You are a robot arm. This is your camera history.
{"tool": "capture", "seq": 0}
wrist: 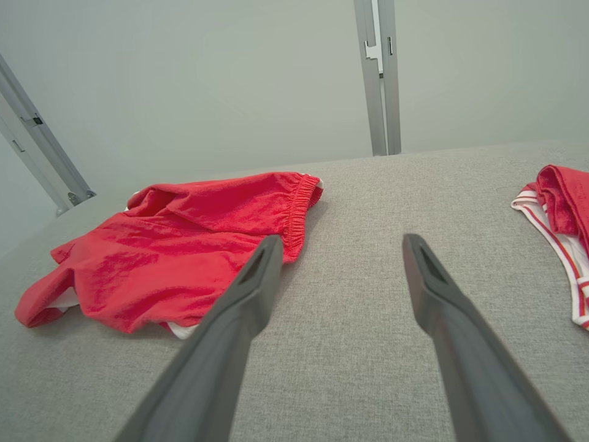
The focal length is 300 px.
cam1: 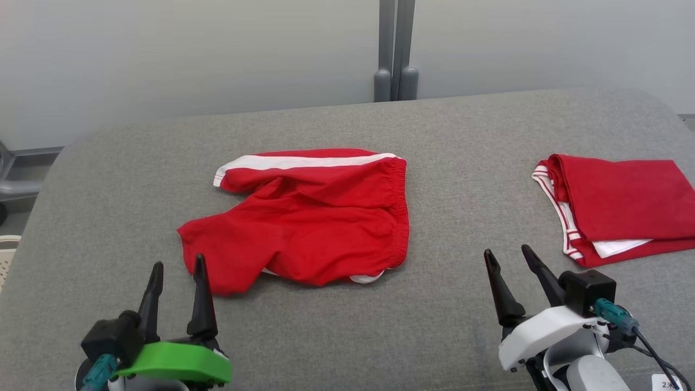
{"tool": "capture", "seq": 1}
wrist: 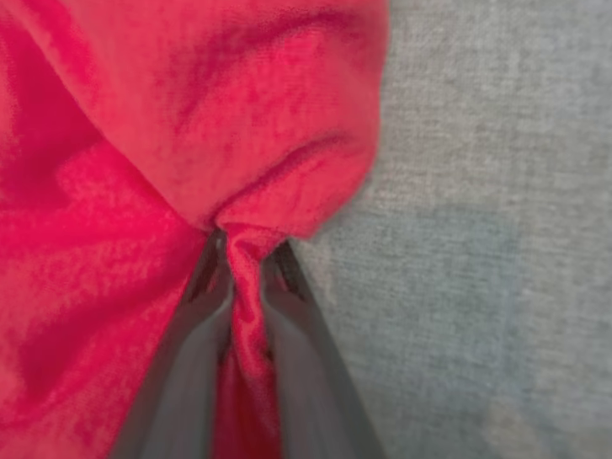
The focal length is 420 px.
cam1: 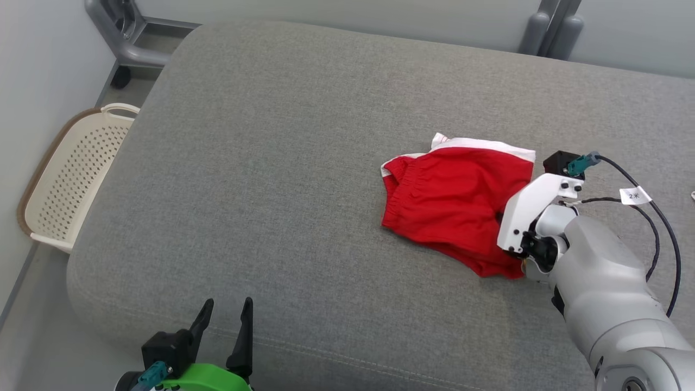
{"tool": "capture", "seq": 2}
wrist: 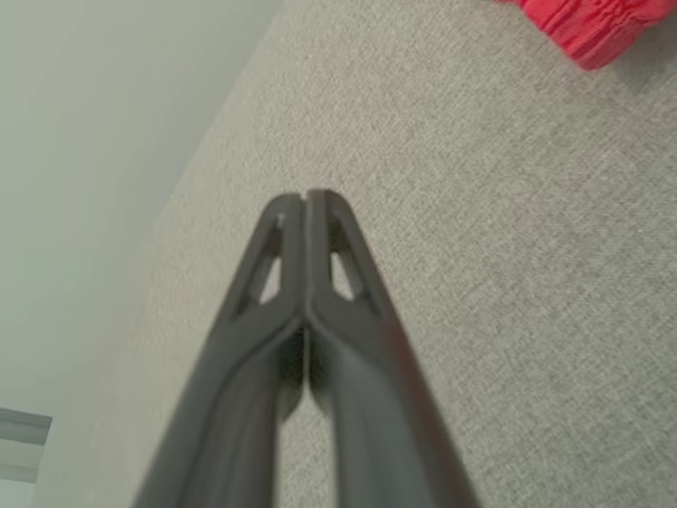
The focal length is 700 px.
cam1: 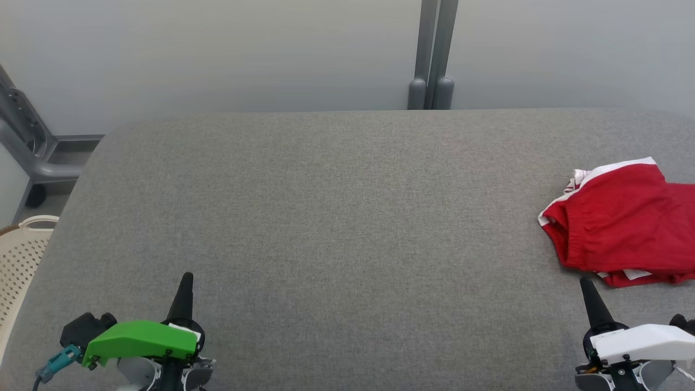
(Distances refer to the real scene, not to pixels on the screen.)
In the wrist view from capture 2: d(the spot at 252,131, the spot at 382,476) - 36.1 centimeters
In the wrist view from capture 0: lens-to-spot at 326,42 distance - 64.5 centimeters
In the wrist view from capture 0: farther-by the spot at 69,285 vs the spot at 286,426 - 9.8 centimeters
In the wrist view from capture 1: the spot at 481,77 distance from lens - 9.0 centimeters
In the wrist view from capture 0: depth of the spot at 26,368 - 29.4 centimeters
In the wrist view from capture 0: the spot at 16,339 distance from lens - 33.0 centimeters
